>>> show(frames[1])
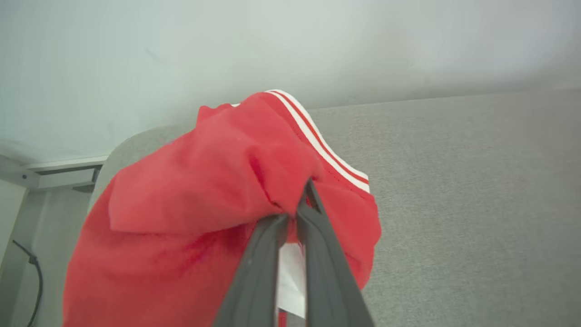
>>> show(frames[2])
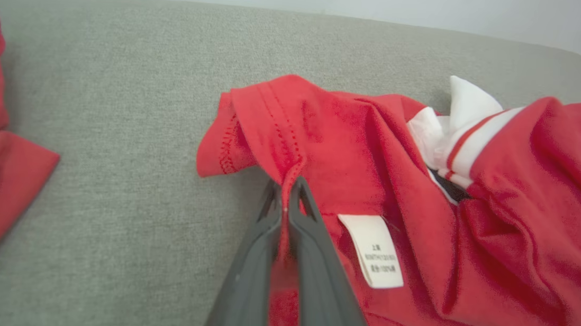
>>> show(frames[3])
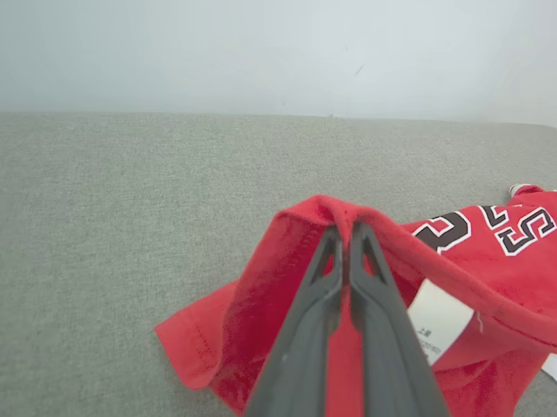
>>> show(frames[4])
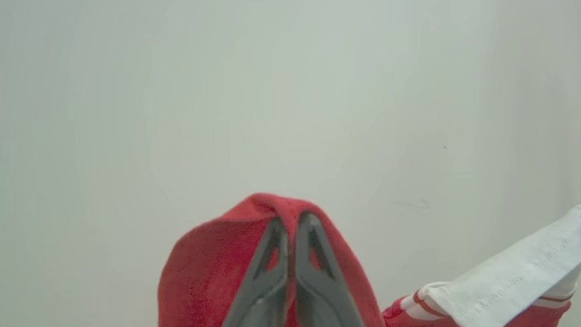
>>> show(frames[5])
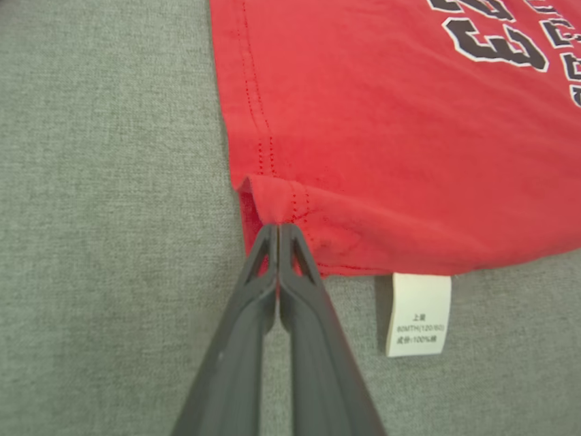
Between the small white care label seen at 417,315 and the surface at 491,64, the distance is 161 mm.
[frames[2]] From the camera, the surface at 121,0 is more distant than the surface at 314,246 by 163 mm.
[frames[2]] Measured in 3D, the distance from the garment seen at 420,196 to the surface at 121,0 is 304 mm.
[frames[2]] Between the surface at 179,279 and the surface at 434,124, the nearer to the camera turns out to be the surface at 179,279.
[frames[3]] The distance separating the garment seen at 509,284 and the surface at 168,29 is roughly 464 mm.
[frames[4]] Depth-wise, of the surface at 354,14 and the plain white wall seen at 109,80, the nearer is the plain white wall seen at 109,80.
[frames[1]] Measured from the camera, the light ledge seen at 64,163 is 619 mm away.
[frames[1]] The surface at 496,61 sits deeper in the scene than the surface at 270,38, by 61 mm.
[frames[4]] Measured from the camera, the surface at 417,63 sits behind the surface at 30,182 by 207 mm.
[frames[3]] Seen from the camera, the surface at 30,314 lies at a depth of 194 mm.
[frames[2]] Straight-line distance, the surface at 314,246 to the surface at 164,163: 101 mm.
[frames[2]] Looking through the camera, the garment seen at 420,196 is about 119 mm away.
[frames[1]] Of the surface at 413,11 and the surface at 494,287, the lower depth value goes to the surface at 494,287.
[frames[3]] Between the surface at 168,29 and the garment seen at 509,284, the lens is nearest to the garment seen at 509,284.
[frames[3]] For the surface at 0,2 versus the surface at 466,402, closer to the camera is the surface at 466,402.
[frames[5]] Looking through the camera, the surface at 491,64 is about 195 mm away.
